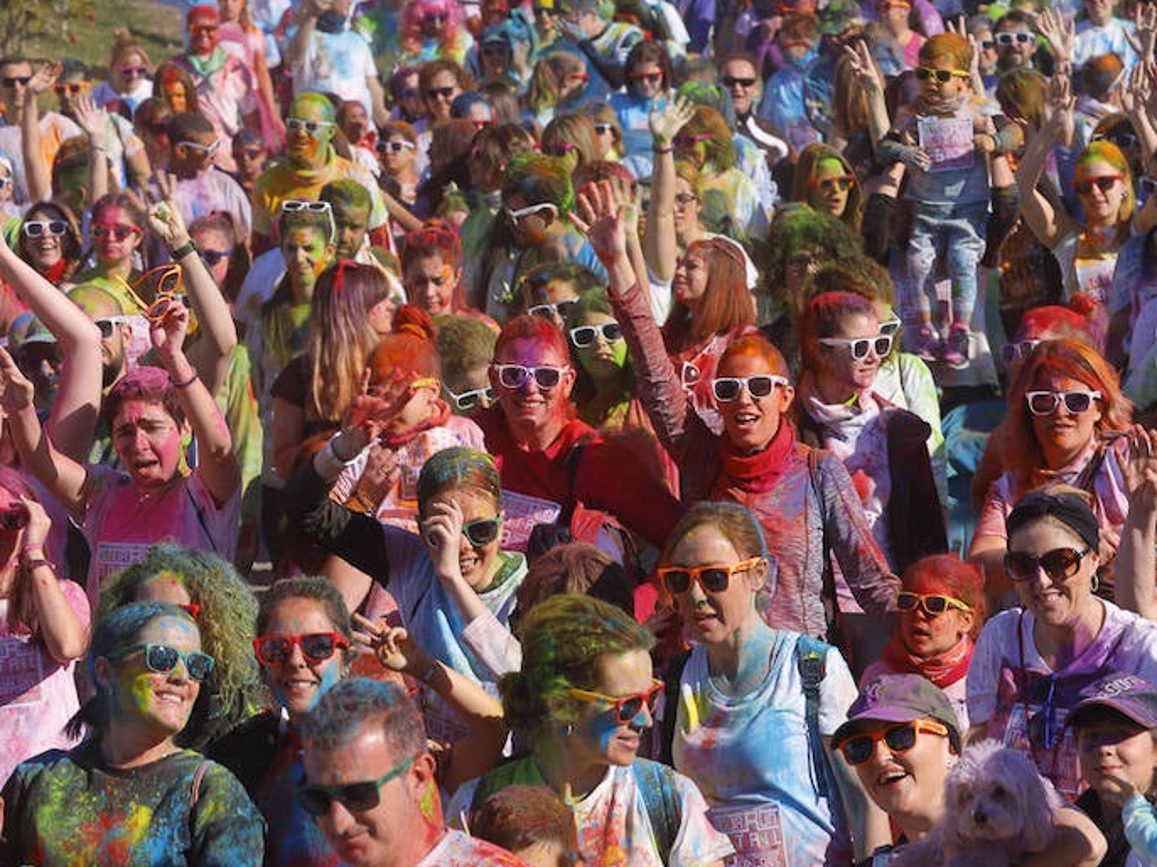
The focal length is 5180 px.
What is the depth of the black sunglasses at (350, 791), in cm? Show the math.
Endpoints: (298, 787), (413, 765)
Physical size ≈ 21.0 cm
Apparent size = √((413 - 298)² + (787 - 765)²) = 117 px
Distance from the camera = focal length · physical size / apparent size = 5180 · 21.0 / 117 = 929.7 cm
